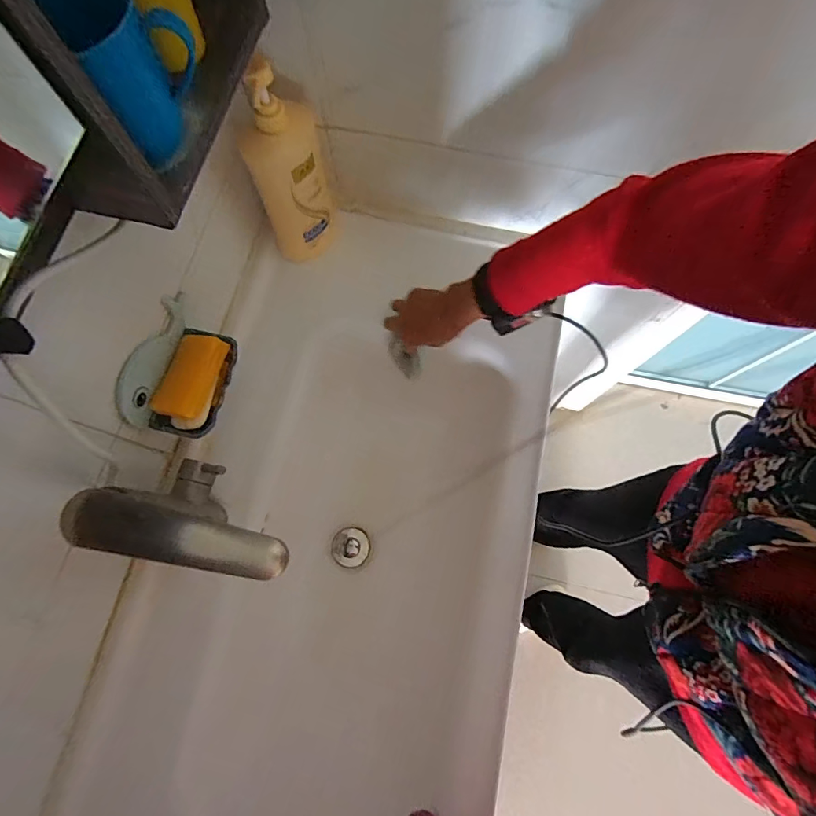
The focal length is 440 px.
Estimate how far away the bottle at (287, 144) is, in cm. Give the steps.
Edge pixels: (256, 52), (308, 260)
Real size ~ 27.3 cm
Size in the image = sqrt((308 - 256)**2 + (260 - 52)**2) = 214 px
Distance = focal length * real size / size in the image = 440 * 27.3 / 214 = 56.1 cm
